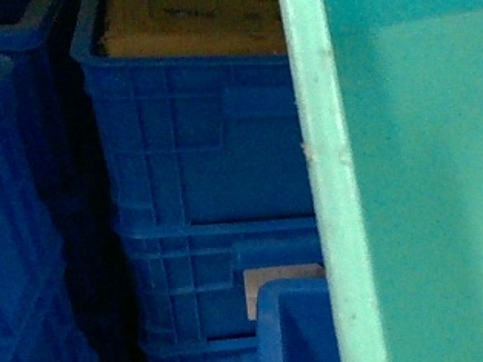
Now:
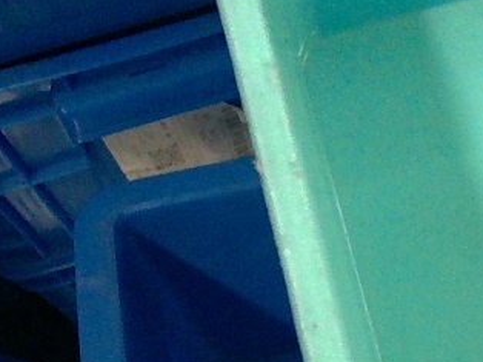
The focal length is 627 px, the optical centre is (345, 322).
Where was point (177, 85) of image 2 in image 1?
[301, 248]
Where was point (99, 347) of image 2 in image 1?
[268, 343]
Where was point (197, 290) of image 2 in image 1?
[299, 349]
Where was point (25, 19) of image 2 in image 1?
[235, 201]
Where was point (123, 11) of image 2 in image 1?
[284, 206]
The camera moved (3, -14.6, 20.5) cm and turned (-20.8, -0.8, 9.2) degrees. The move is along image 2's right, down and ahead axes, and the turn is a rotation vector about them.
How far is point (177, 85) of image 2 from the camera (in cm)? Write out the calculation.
Match in image 1: (301, 248)
Lens distortion: small
Corrected for the turn = (301, 248) rotated by (20.8, 0.8, -9.2) degrees = (273, 5)
Parallax in x = 273 - 177 = 96 px
Pixels from centre = 273 - 345 = -72 px
Depth = (focal length * move right - pixels from centre * move ahead) / parallax = (627 * 3 - (-72) * 20.5) / 96 = (1881 - (-1476)) / 96 = 3357 / 96 = 35.0 cm
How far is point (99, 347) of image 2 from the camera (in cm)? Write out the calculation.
Match in image 1: (268, 343)
Lens distortion: small
Corrected for the turn = (268, 343) rotated by (20.8, 0.8, -9.2) degrees = (259, 121)
Parallax in y = 121 - 347 = -226 px
Pixels from centre = 121 - 322 = -201 px
Depth = (focal length * move down - pixels from centre * move ahead) / parallax = (627 * (-14.6) - (-201) * 20.5) / (-226) = (-9154.2 - (-4120.5)) / (-226) = -5033.7 / (-226) = 22.3 cm
